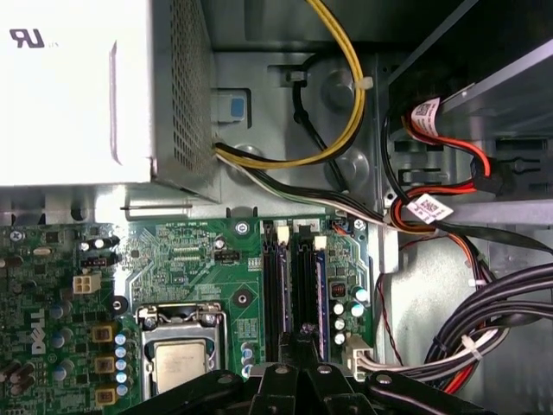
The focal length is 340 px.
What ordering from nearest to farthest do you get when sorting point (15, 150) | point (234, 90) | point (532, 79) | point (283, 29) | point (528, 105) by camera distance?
1. point (15, 150)
2. point (532, 79)
3. point (528, 105)
4. point (283, 29)
5. point (234, 90)

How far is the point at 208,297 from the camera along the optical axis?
211 mm

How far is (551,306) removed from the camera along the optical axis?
14.7 cm

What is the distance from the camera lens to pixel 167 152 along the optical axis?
0.08m

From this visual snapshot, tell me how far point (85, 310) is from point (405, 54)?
0.26 m

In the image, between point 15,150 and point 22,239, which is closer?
point 15,150

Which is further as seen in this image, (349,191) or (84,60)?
(349,191)

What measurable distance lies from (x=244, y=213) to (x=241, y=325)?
0.07 meters

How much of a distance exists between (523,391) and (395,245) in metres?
0.15

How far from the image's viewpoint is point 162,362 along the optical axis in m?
0.20

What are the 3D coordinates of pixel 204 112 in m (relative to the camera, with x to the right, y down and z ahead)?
(-0.032, -0.045, 0.156)

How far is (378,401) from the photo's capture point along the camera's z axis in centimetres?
9.7

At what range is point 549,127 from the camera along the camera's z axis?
19.9cm

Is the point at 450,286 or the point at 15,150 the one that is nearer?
the point at 15,150

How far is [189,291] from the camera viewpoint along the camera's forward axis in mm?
210

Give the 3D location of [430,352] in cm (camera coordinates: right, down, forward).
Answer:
(8.2, 7.4, 17.9)

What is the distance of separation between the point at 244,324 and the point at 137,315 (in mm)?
64

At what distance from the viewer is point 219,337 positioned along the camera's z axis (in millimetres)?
206

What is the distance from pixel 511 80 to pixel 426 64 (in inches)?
2.36

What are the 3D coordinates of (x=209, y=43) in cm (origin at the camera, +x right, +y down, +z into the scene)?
(-3.5, -8.9, 18.0)

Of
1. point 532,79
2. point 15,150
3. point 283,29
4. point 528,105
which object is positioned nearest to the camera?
point 15,150

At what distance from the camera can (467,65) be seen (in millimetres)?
143

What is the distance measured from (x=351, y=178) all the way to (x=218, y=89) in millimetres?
106
